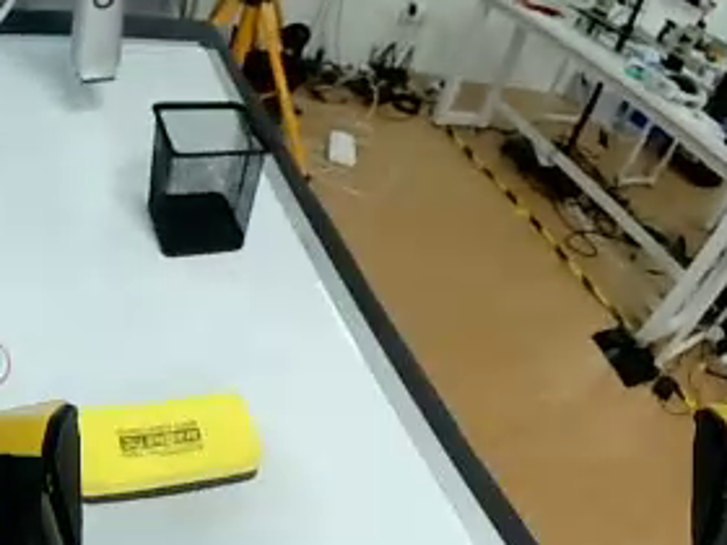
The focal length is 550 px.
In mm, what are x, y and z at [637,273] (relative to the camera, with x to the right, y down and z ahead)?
(1186, 41, 2181)

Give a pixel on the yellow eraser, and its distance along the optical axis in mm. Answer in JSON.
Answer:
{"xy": [151, 445], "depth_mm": 269}

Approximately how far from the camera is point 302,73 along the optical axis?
2539mm

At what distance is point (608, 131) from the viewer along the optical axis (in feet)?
11.35

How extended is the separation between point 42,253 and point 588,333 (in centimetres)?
176.4

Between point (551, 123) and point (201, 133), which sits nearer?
point (201, 133)

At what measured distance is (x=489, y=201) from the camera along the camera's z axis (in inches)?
89.85

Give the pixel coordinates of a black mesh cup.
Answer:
(203, 180)

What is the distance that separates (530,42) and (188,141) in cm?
347.2

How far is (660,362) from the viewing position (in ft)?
5.64

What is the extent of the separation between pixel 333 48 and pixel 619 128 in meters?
2.28

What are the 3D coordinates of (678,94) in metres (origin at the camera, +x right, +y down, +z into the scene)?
(1.116, -0.589, 1.624)

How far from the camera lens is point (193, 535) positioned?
0.27 metres

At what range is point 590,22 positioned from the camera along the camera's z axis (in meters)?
2.53

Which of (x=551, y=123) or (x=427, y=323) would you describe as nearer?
(x=427, y=323)

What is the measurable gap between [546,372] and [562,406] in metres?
0.13

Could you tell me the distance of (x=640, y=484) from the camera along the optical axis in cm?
133.9

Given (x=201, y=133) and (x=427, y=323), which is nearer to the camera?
(x=201, y=133)

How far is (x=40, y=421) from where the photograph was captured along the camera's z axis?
8.6 cm
